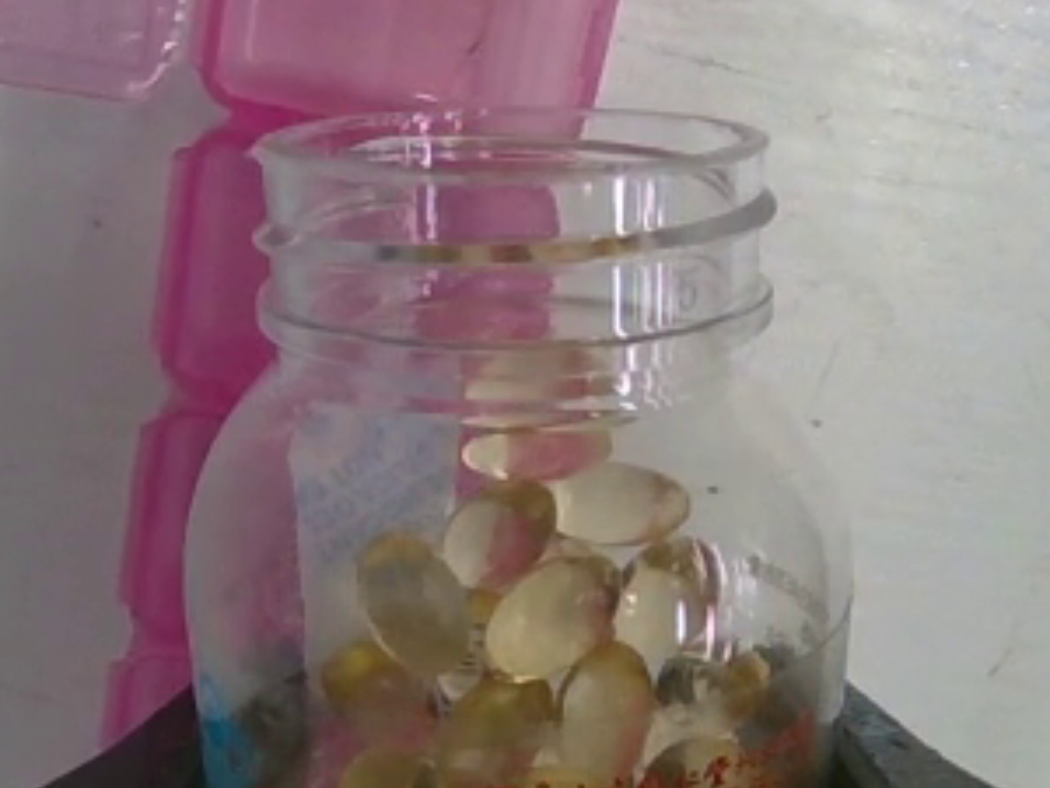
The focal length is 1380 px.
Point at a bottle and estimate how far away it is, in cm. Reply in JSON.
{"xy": [516, 551], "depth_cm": 8.9}
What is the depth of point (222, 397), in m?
0.144
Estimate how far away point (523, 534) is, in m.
0.089
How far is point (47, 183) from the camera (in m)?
0.153
